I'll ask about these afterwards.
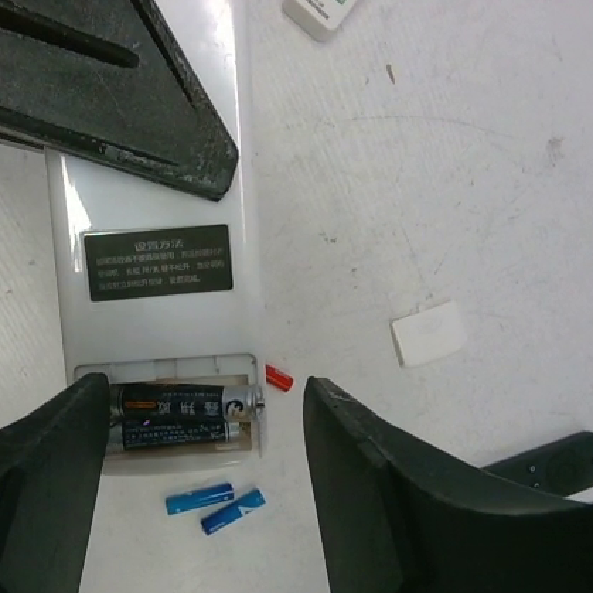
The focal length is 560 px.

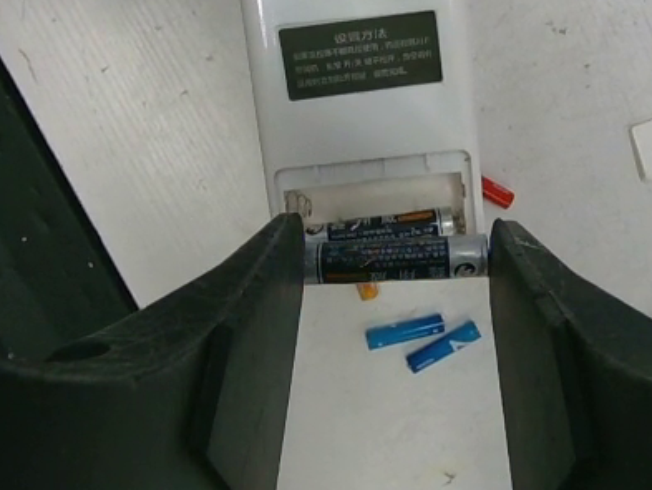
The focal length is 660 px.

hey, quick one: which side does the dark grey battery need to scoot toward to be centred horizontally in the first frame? right
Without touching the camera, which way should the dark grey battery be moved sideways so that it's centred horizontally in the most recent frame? left
